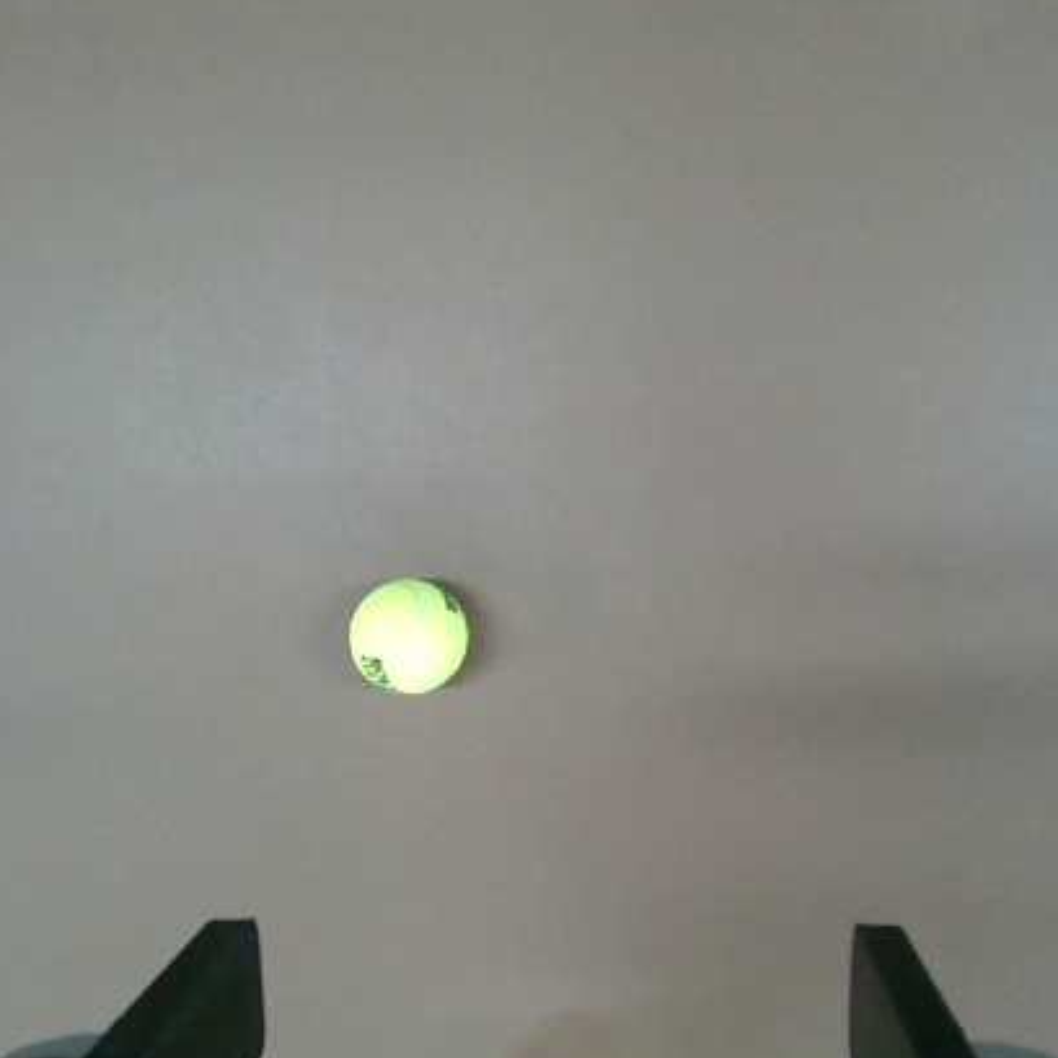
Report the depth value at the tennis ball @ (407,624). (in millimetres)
That's 583 mm.

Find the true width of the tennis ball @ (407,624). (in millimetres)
68 mm wide.

